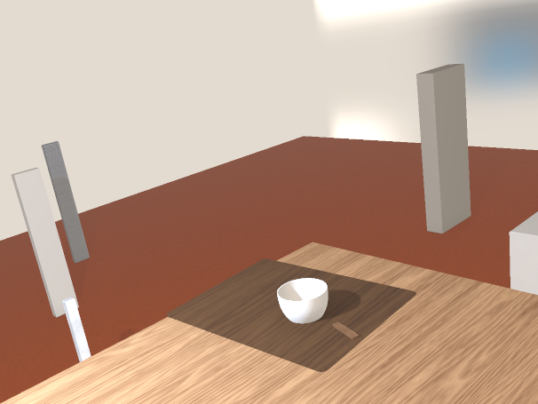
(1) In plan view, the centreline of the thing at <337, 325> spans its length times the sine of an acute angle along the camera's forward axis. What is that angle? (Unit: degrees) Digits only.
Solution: 62
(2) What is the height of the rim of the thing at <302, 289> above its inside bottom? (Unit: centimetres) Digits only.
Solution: 5
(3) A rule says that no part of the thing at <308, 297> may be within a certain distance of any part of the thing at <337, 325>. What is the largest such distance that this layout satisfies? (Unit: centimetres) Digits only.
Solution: 4
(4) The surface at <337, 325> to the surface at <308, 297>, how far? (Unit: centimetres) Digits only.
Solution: 12
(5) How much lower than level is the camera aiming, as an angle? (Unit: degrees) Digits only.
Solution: 17
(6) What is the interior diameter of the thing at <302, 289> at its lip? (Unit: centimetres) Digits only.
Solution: 10
